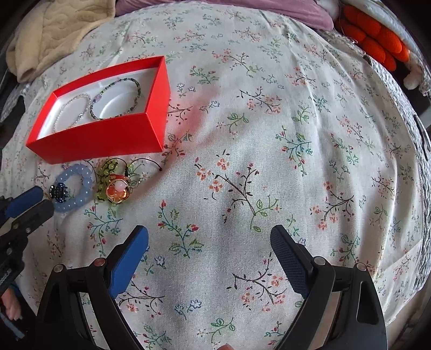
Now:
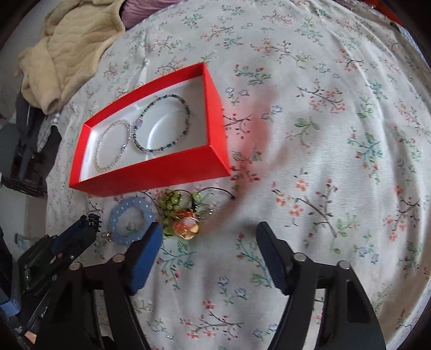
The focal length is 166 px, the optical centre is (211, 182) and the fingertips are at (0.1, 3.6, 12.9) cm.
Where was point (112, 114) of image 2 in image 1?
[78, 88]
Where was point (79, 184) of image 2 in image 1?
[35, 142]
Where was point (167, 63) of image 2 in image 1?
[137, 55]
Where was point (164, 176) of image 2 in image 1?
[106, 144]
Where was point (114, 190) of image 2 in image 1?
[63, 155]
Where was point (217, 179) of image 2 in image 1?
[150, 154]
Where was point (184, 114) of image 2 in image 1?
[135, 94]
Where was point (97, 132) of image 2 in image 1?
[61, 102]
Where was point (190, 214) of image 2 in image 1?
[120, 177]
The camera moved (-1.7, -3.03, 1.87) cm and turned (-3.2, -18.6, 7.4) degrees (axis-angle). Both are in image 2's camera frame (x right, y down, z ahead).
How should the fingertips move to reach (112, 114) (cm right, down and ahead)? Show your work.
Match in image 1: (78, 88)
Lens distortion: too large to triangulate
Depth by eye: about 16.6 cm
Right of the camera: about -12.1 cm
Down from the camera: about -8.3 cm
Offset = (right, down, depth) - fingertips = (-12.1, -8.3, 16.6) - (0.1, 3.6, 12.9) = (-12.2, -11.9, 3.7) cm
Between the fingers? no
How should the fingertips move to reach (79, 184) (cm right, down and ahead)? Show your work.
Match in image 1: (35, 142)
Lens distortion: too large to triangulate
Depth by eye: about 13.9 cm
Right of the camera: about -14.4 cm
Down from the camera: about 0.2 cm
Offset = (right, down, depth) - fingertips = (-14.4, 0.2, 13.9) - (0.1, 3.6, 12.9) = (-14.5, -3.4, 1.0) cm
Between the fingers? no
